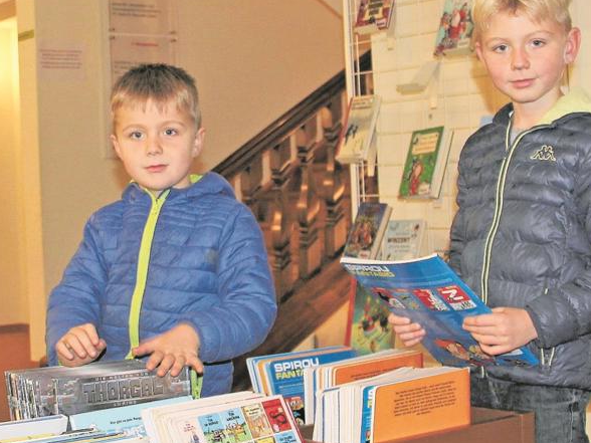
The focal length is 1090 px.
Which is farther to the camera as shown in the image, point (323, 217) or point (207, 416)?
point (323, 217)

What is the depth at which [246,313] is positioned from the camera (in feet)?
6.47

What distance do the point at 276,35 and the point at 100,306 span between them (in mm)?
5770

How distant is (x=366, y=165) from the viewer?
13.5ft

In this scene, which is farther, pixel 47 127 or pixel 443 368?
pixel 47 127

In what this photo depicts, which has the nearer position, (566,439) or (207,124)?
(566,439)

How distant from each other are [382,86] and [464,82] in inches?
17.1

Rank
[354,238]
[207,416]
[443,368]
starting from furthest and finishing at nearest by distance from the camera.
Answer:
[354,238], [443,368], [207,416]

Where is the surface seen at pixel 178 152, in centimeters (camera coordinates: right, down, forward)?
(-22, -13, 209)

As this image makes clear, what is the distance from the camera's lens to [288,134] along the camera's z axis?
6.72 m

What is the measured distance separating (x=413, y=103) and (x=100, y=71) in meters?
3.46

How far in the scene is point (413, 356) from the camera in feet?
6.33

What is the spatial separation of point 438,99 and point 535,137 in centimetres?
208

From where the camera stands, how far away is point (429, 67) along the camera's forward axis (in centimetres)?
381

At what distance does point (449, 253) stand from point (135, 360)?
675 millimetres

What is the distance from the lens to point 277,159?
6700mm

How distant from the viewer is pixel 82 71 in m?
7.02

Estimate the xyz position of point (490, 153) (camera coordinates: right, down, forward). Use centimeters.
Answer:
(36, -13, 200)

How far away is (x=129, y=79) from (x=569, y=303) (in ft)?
3.14

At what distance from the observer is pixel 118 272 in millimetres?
2124

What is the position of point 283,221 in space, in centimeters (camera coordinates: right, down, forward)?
(-7, 0, 635)

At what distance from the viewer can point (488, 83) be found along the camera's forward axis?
378 centimetres

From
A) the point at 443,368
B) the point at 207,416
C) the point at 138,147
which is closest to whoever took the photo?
the point at 207,416
